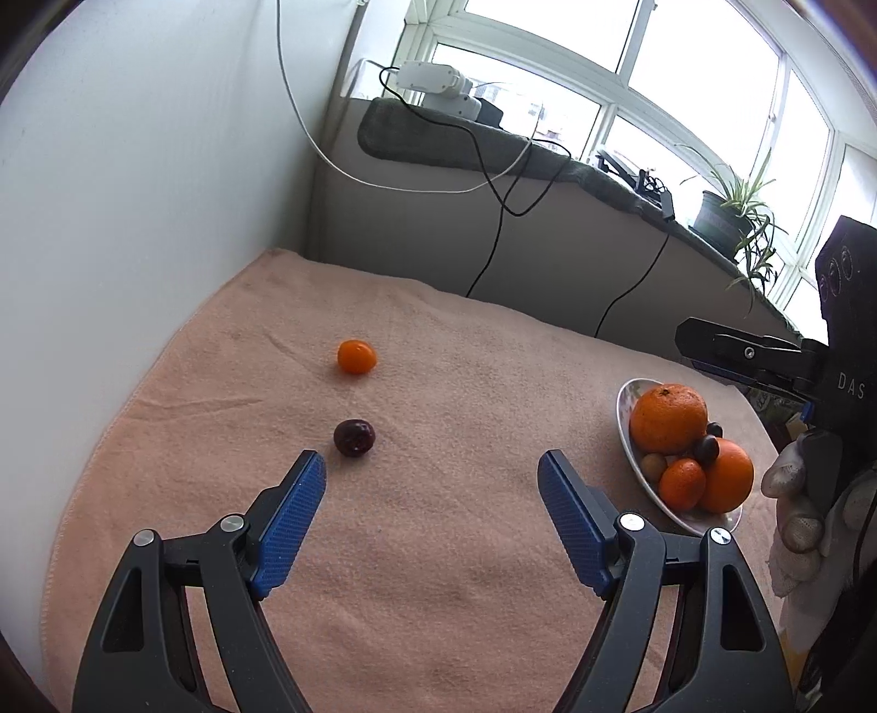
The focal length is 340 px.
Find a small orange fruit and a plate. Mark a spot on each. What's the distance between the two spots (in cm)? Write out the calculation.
Small orange fruit: at (357, 357), depth ~ 23.4 cm
Plate: at (695, 521), depth ~ 18.3 cm
Gap in the image plane ~ 29.0 cm
Depth gap = 23.4 - 18.3 = 5.1 cm
Straight-line distance = sqrt(gap in the image plane**2 + depth gap**2) = sqrt(29.0**2 + 5.1**2) = 29.4 cm
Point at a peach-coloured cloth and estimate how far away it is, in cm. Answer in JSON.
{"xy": [433, 590], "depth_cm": 14.1}
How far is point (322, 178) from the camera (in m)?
0.413
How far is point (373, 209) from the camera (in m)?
0.441
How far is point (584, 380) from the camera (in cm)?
31.7
